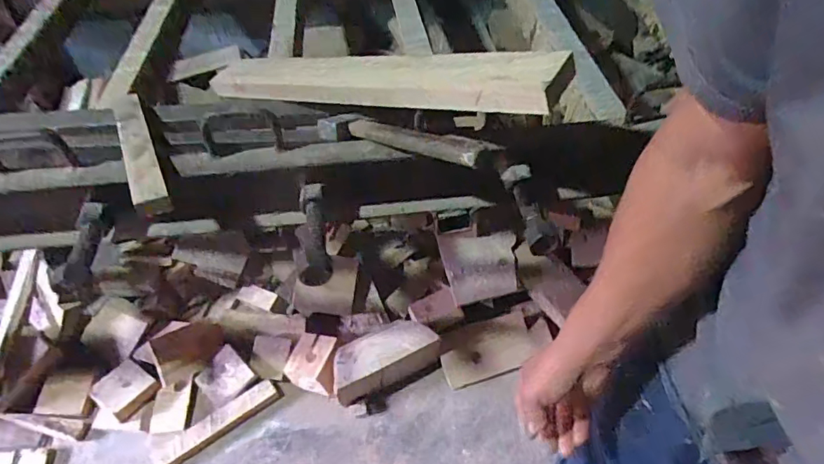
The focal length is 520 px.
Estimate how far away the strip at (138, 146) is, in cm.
76.8
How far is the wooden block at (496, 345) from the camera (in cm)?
137.6
